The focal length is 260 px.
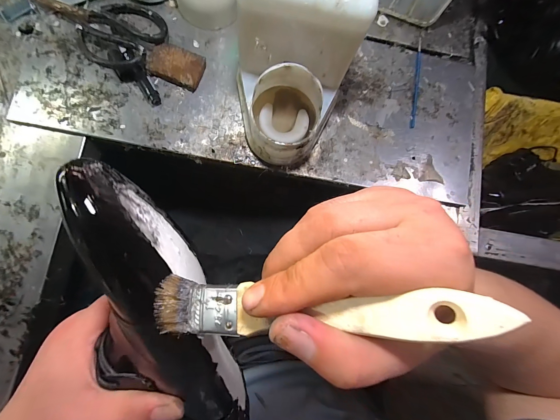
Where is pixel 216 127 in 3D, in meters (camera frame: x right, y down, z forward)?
(-0.090, -0.116, 0.365)

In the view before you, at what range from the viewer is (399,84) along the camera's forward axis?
1.332 ft

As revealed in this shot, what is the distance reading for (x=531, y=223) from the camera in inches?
20.48

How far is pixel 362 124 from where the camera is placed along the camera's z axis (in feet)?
1.28

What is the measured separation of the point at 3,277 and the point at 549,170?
0.92 meters

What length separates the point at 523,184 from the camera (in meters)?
0.49

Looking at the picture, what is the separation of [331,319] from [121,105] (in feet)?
1.28

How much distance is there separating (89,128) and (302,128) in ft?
0.93

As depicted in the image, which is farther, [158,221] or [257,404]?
[257,404]

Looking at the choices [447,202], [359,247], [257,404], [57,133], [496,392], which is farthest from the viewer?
[447,202]

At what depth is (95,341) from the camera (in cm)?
18.0

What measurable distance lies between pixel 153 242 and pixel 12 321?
324mm

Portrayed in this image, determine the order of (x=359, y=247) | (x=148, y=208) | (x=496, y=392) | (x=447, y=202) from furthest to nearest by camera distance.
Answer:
1. (x=447, y=202)
2. (x=496, y=392)
3. (x=148, y=208)
4. (x=359, y=247)

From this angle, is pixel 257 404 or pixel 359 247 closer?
pixel 359 247

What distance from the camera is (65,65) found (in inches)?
13.78

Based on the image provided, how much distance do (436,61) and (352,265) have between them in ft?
1.57

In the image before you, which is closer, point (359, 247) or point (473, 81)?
point (359, 247)

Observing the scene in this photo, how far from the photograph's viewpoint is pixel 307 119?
33.5 centimetres

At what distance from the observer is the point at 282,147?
0.32m

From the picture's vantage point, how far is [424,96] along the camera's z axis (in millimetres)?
406

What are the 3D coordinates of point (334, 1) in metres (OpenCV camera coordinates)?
(0.048, -0.185, 0.229)

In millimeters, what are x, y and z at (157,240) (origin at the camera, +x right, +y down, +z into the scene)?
(-72, 18, 151)

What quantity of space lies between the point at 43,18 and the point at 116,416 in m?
0.49
